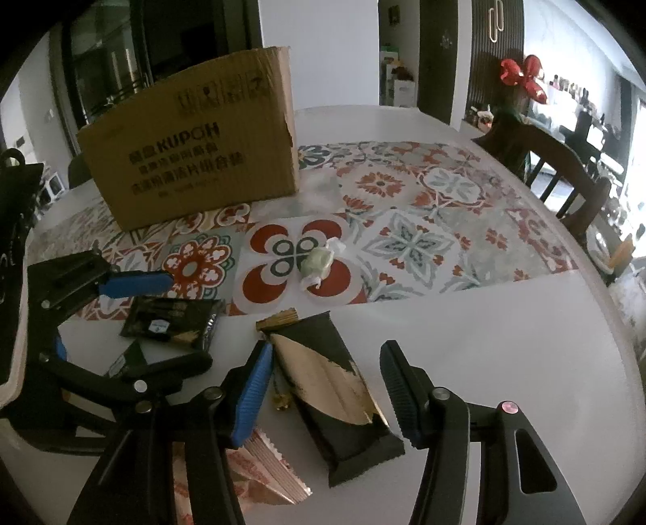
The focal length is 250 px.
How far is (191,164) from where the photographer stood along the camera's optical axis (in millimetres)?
192

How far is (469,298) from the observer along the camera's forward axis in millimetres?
154

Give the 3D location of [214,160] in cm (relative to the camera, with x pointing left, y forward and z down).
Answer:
(10.4, 19.4, -10.8)

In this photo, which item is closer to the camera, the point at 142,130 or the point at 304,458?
the point at 304,458

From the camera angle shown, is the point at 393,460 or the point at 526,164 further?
the point at 526,164

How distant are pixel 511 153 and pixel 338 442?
2.210 feet

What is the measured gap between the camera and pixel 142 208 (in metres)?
0.215

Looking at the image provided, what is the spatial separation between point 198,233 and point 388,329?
0.634 ft

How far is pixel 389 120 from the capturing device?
43.2 centimetres

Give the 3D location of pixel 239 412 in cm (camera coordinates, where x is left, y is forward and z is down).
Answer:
(2.9, 7.1, 4.5)

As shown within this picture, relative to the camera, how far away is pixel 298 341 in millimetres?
123

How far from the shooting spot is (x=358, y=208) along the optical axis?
22.4 centimetres

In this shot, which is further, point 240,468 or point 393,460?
point 393,460

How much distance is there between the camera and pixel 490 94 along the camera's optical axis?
59.76 inches

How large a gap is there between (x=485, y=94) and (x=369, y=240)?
8.723 feet

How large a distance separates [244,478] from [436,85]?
10.948ft

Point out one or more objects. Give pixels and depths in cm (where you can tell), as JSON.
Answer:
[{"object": "patterned mat", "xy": [408, 238], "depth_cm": 19.5}, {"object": "green wrapped candy", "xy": [319, 263], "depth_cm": 16.8}, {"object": "tan snack packet", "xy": [250, 473], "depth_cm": 7.2}, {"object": "wooden chair", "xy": [567, 175]}, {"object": "black-and-gold packet", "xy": [335, 388], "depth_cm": 10.8}, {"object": "tall cardboard box", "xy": [194, 150], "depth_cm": 18.1}]

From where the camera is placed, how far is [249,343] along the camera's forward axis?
14.3 cm
